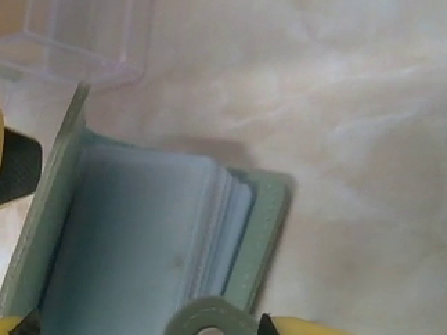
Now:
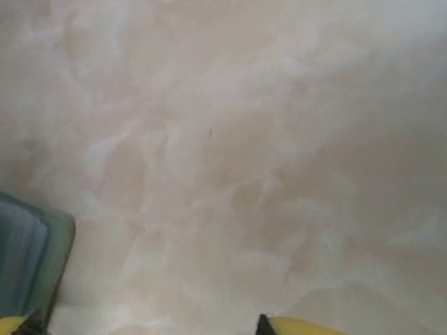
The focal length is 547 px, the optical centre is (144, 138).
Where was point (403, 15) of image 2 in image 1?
out of view
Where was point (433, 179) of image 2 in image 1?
out of view
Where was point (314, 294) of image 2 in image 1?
out of view
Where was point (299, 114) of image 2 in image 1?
out of view
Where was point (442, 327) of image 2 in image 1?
out of view
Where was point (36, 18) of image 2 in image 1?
out of view
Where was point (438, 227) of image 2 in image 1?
out of view
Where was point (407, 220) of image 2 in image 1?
out of view
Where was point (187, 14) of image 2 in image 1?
out of view
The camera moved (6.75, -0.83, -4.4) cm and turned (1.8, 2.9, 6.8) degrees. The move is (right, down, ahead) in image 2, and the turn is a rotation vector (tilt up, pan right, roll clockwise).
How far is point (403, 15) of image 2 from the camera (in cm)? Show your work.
In image 1: out of view, so can't triangulate
Depth ≈ 13.6 cm
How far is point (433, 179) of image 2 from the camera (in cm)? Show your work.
In image 1: out of view, so can't triangulate
Depth ≈ 12.2 cm
